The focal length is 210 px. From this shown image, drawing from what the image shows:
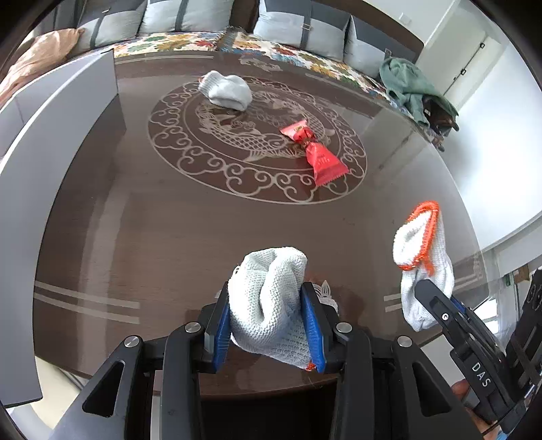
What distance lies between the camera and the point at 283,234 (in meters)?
0.21

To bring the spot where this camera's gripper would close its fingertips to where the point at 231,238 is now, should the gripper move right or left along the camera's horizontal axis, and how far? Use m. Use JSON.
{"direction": "left", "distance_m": 0.032}

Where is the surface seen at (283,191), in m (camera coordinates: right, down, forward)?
(0.021, -0.050, 0.238)

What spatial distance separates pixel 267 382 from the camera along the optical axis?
0.15 meters

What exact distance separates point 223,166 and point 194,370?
0.22m

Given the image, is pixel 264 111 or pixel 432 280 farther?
pixel 264 111

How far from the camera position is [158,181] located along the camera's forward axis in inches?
7.99

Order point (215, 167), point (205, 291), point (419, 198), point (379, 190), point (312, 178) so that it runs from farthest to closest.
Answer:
point (419, 198) → point (379, 190) → point (312, 178) → point (215, 167) → point (205, 291)

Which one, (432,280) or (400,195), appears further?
(400,195)

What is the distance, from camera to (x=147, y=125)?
0.766ft

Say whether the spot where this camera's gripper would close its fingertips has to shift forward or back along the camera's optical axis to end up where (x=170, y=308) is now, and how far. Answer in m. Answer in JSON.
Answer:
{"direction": "forward", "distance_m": 0.027}

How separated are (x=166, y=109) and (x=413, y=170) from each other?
510mm

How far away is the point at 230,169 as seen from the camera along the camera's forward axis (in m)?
0.23

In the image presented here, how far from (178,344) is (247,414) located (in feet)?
0.45

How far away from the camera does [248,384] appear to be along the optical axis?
14.6 centimetres

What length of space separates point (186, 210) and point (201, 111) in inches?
7.11

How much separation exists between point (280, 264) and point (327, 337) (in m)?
0.05

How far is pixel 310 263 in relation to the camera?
0.21 m

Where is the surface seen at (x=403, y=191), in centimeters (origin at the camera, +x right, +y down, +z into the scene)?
(25.6, -8.0, 31.9)

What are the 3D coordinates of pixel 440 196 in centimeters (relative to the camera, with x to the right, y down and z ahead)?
(43.6, -9.7, 37.8)

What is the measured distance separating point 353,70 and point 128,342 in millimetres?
1506

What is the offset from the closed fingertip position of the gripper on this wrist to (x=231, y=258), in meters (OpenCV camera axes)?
(-0.031, -0.013, 0.060)

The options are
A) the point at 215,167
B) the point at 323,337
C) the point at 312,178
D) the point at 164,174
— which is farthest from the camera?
the point at 312,178

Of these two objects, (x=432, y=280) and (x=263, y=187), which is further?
(x=263, y=187)

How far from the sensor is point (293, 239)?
0.21m

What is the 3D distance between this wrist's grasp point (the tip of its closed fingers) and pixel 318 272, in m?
0.09

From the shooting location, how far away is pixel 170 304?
0.521 feet
